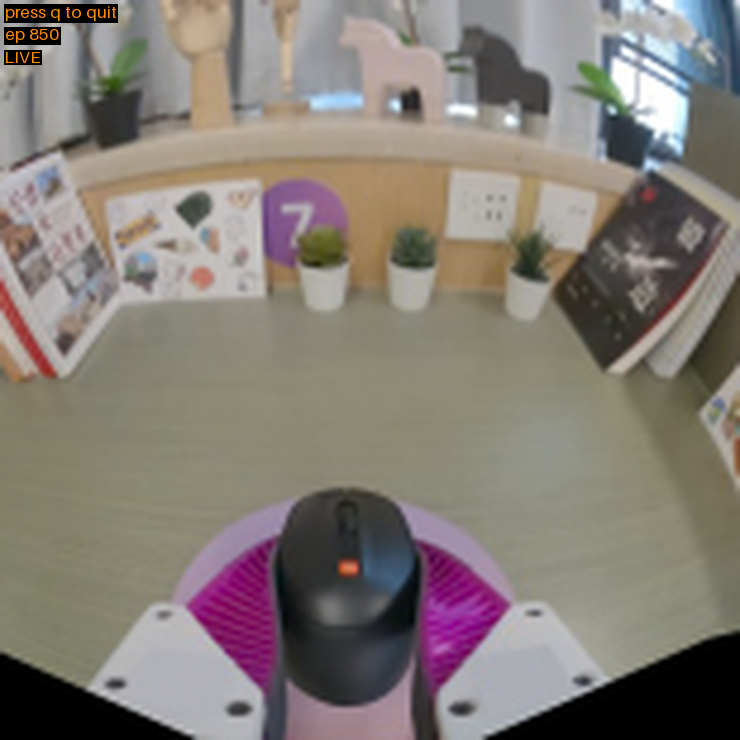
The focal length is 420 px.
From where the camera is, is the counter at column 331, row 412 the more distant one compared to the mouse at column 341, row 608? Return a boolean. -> true
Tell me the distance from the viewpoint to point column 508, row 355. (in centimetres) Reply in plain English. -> The depth is 44.9cm.
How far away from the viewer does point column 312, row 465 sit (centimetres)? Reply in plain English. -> 32.7cm from the camera.
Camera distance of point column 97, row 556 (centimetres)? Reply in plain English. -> I'd say 24.2cm.
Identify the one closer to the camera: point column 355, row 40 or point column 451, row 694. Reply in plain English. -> I'd say point column 451, row 694.
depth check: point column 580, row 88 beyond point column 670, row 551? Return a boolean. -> true
